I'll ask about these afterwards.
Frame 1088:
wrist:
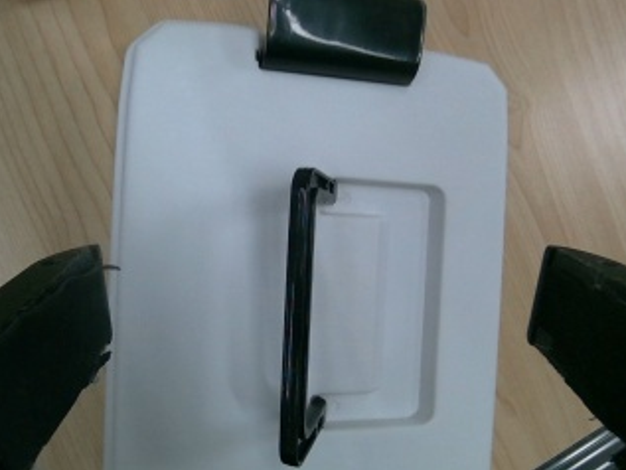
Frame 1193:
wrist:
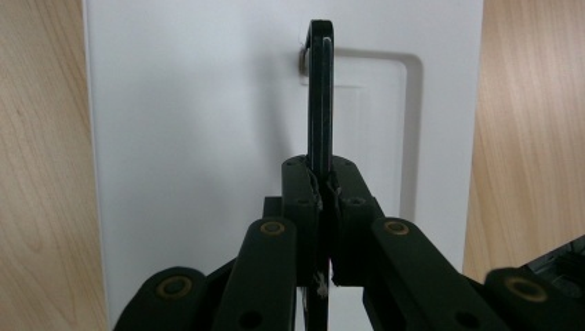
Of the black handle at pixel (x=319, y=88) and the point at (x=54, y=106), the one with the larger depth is the point at (x=54, y=106).
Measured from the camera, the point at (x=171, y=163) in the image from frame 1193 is 17.9 centimetres away.
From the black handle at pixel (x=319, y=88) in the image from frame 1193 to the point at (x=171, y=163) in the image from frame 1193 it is 11.9 centimetres.
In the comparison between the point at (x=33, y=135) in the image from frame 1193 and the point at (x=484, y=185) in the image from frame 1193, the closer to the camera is the point at (x=33, y=135) in the image from frame 1193.
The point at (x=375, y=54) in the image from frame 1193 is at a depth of 20.0 centimetres.
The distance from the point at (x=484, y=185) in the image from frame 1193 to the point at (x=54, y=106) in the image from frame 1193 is 29.0 centimetres.
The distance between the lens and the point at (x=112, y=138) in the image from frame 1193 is 17.0 centimetres.
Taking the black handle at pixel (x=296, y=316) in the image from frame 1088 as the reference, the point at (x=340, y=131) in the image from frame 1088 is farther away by 4.2 centimetres.
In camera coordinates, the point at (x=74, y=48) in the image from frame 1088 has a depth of 18.4 centimetres.
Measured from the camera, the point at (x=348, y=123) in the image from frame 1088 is 18.8 centimetres away.
